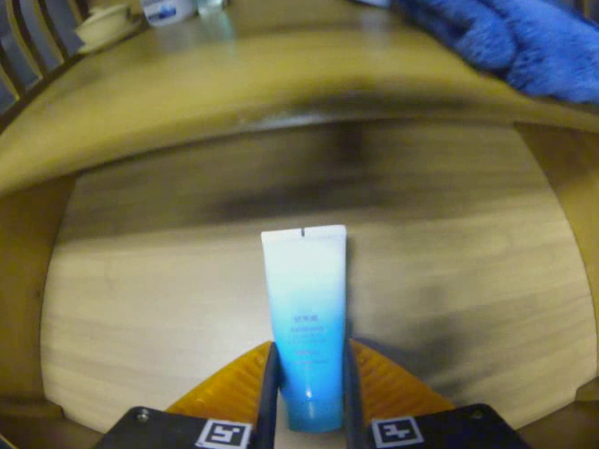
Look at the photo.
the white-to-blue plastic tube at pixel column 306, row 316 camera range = 0.12 meters
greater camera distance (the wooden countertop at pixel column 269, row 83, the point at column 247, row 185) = the point at column 247, row 185
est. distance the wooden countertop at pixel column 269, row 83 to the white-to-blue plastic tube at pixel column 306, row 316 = 0.12 meters
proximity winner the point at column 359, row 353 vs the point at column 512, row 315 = the point at column 359, row 353
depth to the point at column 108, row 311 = 0.17 meters
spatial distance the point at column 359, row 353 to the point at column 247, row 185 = 0.15 meters
